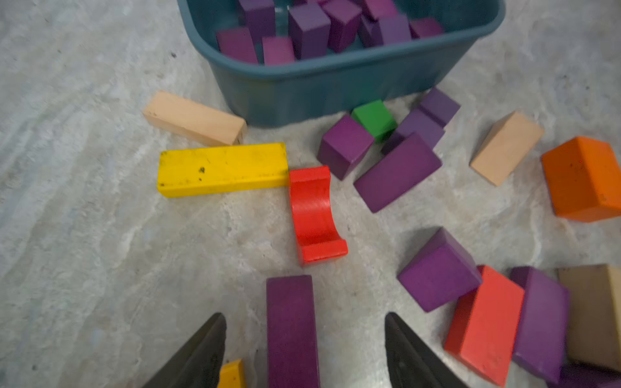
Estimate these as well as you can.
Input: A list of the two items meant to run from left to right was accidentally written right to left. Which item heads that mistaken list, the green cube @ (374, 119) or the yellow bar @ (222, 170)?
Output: the green cube
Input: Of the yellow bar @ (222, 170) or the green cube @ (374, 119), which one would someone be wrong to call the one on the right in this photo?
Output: the yellow bar
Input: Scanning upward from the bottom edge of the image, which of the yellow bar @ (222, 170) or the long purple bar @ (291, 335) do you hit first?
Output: the long purple bar
